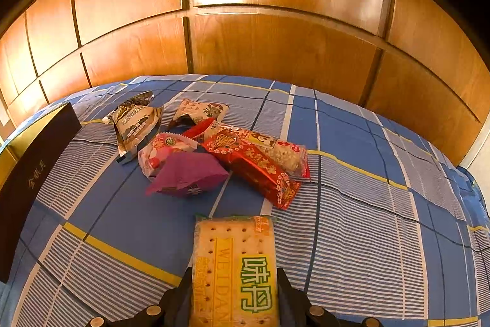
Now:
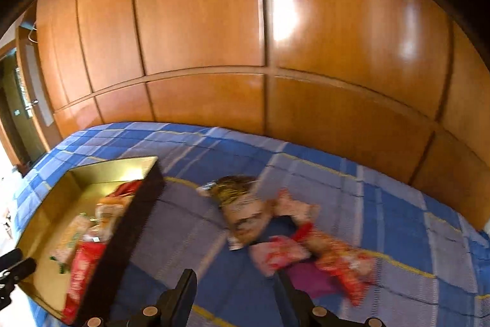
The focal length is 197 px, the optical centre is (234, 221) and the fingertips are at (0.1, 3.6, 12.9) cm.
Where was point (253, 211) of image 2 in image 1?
[139, 117]
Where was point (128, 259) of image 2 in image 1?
[34, 198]
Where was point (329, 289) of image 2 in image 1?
[223, 172]
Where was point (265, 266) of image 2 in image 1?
[147, 167]
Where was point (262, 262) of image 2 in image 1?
[145, 163]
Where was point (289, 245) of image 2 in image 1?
[175, 138]
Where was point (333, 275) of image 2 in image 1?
[232, 159]
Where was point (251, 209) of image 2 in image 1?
[138, 116]
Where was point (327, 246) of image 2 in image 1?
[228, 133]
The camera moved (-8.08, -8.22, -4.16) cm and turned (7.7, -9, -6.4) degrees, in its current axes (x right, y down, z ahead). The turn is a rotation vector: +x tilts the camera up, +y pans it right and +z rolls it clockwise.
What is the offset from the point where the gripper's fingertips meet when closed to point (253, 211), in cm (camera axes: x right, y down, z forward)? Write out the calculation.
Match in image 1: (139, 117)
Lens distortion: too large to triangulate
Estimated depth ≈ 23.8 cm
Right of the camera = (x - centre x) × depth / focal length = (253 - 234) × 23.8 / 197 = 2.3 cm
Down from the camera = (y - centre y) × depth / focal length = (211 - 221) × 23.8 / 197 = -1.2 cm
Offset = (right, down, depth) - fingertips = (2.3, -1.2, 23.8) - (0.1, 3.6, 12.9) = (2.2, -4.8, 10.9) cm
Between the fingers? no
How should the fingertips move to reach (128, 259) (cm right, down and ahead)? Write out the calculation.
Match in image 1: (34, 198)
Lens distortion: too large to triangulate
Estimated depth ≈ 22.6 cm
Right of the camera ≈ -13.7 cm
Down from the camera ≈ 4.9 cm
Offset = (right, down, depth) - fingertips = (-13.7, 4.9, 22.6) - (0.1, 3.6, 12.9) = (-13.8, 1.3, 9.7) cm
Between the fingers? no
